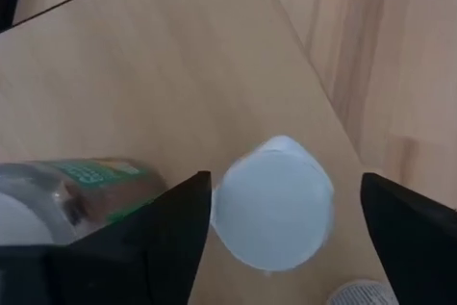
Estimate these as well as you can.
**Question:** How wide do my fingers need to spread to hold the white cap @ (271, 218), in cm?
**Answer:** My estimate is 4.0 cm.

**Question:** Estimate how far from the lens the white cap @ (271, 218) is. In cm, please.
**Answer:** 10.3 cm.

